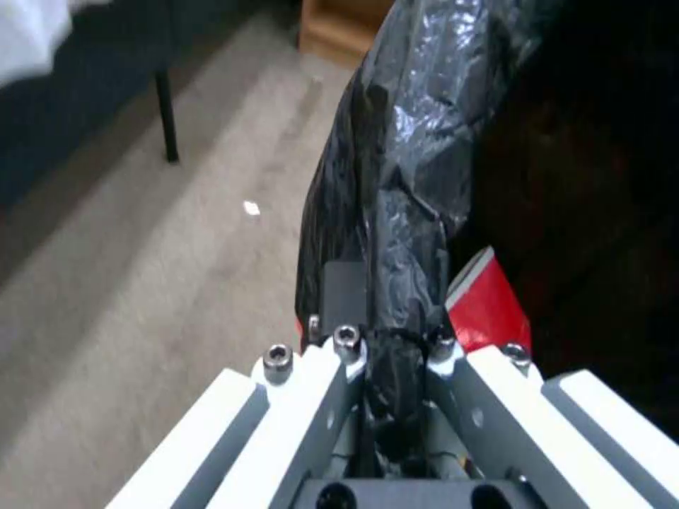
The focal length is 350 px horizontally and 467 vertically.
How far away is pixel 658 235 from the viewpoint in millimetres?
200

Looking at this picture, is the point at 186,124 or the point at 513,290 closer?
the point at 513,290

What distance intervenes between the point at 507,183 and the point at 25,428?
58.6 centimetres

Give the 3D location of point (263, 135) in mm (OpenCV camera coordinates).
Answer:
(-190, -225, 877)

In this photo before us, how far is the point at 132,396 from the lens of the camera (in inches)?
18.88

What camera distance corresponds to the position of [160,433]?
0.46 metres

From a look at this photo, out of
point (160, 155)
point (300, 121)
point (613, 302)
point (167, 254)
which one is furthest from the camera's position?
point (300, 121)

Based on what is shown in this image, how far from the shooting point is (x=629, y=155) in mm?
197

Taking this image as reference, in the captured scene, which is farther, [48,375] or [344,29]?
[344,29]

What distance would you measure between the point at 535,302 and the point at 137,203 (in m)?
0.68

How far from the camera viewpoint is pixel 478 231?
273mm

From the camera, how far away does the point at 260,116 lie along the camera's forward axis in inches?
36.10

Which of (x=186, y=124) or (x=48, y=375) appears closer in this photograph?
(x=48, y=375)

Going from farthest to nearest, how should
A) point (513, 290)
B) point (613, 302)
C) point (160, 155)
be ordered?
point (160, 155) > point (513, 290) > point (613, 302)

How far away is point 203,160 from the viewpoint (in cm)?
77.6

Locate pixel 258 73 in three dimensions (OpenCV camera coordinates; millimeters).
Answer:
(-240, -406, 1037)

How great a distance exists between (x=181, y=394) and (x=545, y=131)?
0.50m

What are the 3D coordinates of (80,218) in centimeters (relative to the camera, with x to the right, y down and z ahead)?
(-46.4, -4.7, 61.5)

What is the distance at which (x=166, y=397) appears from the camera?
48.9cm

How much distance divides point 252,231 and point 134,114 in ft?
1.27

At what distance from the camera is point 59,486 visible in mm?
409

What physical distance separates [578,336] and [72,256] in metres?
0.70

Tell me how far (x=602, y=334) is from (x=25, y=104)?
1.834ft
